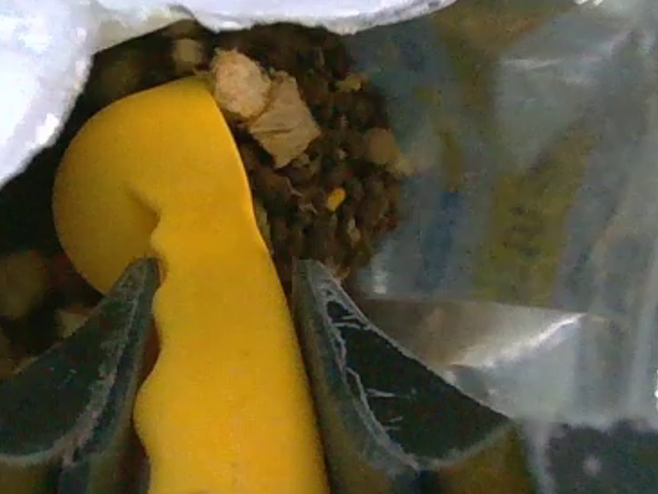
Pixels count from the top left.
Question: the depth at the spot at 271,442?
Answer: 9.4 cm

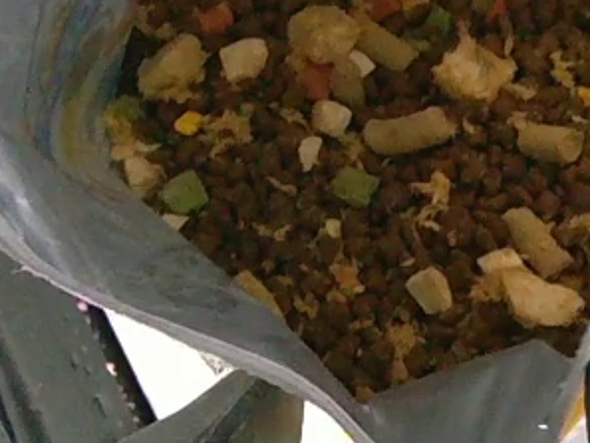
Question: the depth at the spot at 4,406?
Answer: 43.6 cm

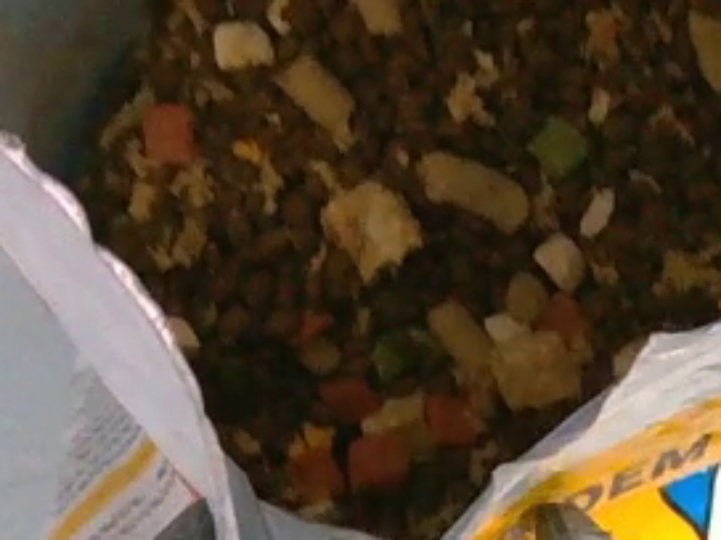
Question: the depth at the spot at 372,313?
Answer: 29.1 cm

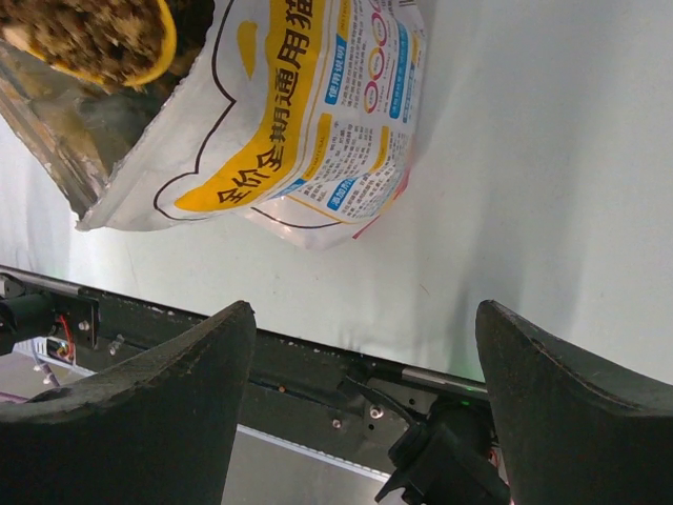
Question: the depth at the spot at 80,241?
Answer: 65.4 cm

